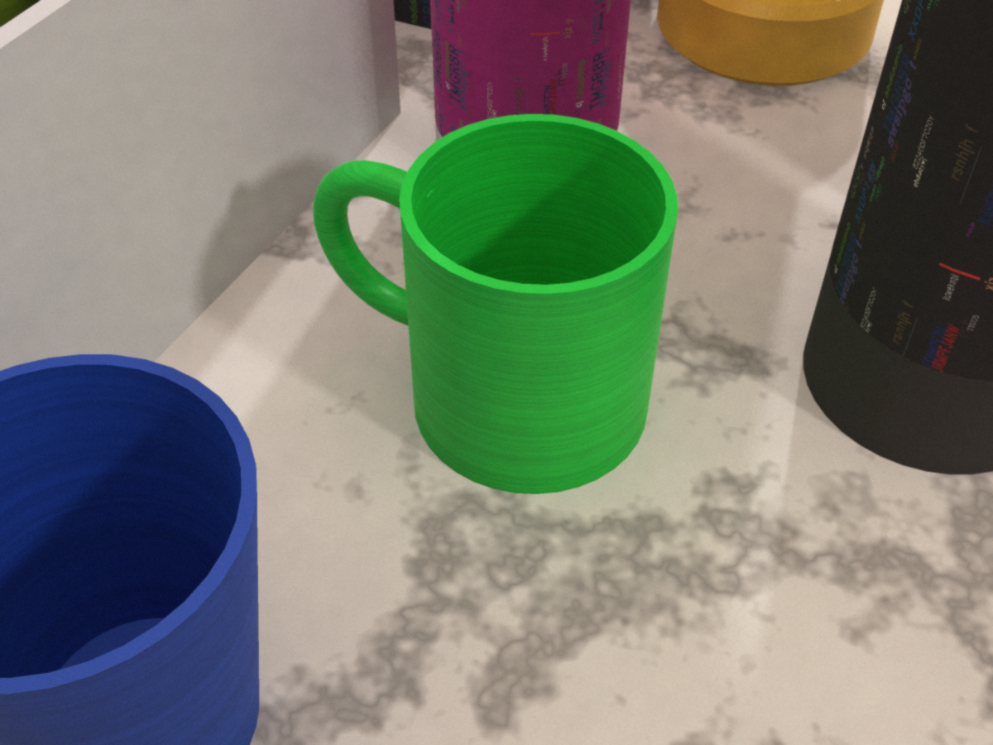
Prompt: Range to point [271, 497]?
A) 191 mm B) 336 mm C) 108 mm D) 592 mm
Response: B

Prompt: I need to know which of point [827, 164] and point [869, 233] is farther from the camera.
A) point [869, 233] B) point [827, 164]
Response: B

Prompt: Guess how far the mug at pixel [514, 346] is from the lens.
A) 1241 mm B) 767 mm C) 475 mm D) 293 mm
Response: D

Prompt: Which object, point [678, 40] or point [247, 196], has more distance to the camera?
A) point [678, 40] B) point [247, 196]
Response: A

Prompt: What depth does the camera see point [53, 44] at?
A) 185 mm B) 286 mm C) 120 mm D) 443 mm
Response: B

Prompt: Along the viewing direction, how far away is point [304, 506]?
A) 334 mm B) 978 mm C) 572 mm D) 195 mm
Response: A

